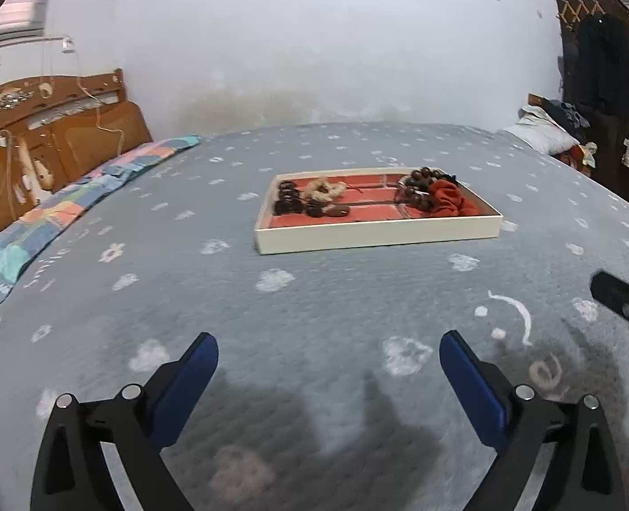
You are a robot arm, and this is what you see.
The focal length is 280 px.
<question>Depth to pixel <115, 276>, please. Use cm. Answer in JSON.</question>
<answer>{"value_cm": 31.5}</answer>
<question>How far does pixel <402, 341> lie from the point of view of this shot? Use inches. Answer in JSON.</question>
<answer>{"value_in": 7.9}</answer>
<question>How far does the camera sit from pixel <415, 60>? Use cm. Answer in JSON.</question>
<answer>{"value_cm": 122.8}</answer>
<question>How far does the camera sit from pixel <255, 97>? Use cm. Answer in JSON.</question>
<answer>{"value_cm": 136.6}</answer>
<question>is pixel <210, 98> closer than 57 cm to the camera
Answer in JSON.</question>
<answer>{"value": false}</answer>
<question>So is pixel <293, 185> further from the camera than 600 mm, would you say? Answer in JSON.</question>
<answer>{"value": false}</answer>
